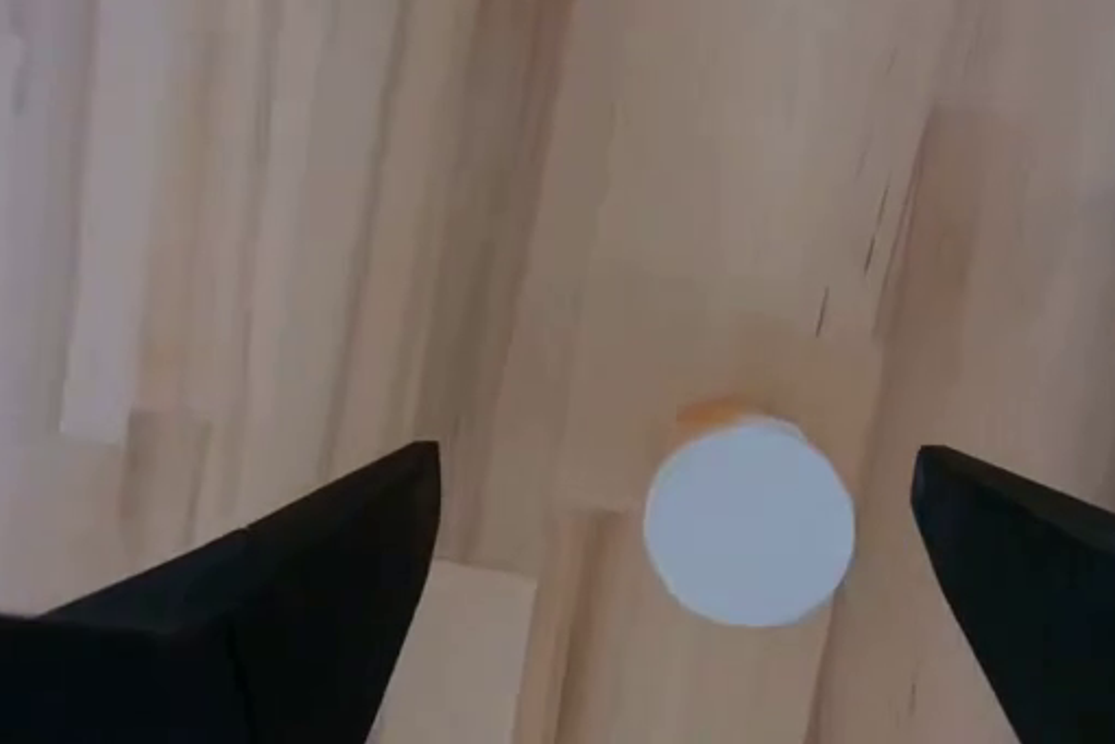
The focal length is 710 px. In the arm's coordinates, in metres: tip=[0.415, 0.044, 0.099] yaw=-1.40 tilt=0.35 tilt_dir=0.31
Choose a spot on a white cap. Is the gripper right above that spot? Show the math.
White cap: at (747, 518)
Going straight down, the gripper lands at: (687, 450)
Gap right in the image ≈ 0.013 m
Gap up in the image ≈ -0.014 m
Image right, in the arm's axes = (cos(yaw), sin(yaw)) = (cos(-1.40), sin(-1.40)) = (0.170, -0.985)
Image up, in the arm's axes = (-sin(yaw), cos(yaw)) = (0.985, 0.170)
Move = gap right × image right + gap up × image up = 0.013 × (0.170, -0.985) + (-0.014) × (0.985, 0.170) = (-0.012, -0.015) m
Goal = tip + move = (0.415, 0.044) + (-0.012, -0.015) = (0.403, 0.029) m
Distance to move = √((-0.012)² + (-0.015)²) = 0.019 m
Lined up (within 0.02 m)? 0.019 < 0.02, so yes
